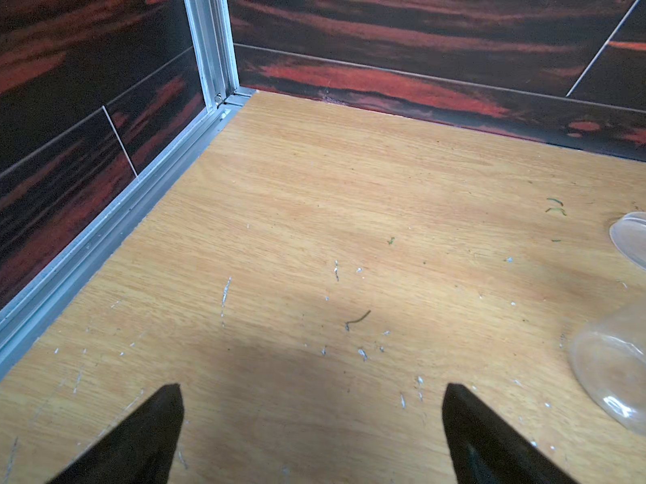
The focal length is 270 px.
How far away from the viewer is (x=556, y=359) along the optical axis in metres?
0.191

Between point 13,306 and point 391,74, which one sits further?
point 391,74

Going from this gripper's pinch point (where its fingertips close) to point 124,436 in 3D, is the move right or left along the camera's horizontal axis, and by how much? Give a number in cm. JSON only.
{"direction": "left", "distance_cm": 4.6}

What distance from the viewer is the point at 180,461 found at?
13.5 cm

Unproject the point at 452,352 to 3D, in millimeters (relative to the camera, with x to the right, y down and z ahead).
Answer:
(86, 69, 186)

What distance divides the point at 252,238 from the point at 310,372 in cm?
11.4

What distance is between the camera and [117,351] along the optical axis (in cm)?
16.5

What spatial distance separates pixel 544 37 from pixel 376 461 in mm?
404

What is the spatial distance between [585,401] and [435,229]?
143mm

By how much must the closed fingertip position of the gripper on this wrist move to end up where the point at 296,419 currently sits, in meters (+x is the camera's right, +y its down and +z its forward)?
(-0.010, 0.043, 0.058)

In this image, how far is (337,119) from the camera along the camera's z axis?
1.217 ft

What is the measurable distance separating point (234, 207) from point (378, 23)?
261 millimetres

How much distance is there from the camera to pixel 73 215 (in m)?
0.250

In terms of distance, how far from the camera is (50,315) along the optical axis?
0.610ft

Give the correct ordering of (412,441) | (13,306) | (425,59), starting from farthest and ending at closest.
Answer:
(425,59), (13,306), (412,441)

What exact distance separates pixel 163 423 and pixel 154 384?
0.095 metres

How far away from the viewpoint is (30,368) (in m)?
0.155

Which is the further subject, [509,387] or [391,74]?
[391,74]

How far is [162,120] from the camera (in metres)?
0.328

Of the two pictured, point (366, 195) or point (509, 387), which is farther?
point (366, 195)

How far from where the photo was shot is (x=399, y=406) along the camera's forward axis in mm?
163

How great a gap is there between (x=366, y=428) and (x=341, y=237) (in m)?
0.135

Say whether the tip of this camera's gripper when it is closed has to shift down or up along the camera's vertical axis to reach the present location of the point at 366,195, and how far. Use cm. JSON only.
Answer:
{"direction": "up", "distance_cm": 9.5}

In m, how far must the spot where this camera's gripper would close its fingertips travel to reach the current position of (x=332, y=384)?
0.079

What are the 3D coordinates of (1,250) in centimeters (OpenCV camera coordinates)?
(-25.7, 0.6, 20.2)

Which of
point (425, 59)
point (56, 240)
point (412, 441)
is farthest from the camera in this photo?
point (425, 59)

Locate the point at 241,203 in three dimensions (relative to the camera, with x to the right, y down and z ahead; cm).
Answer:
(-7.8, -3.4, 25.7)
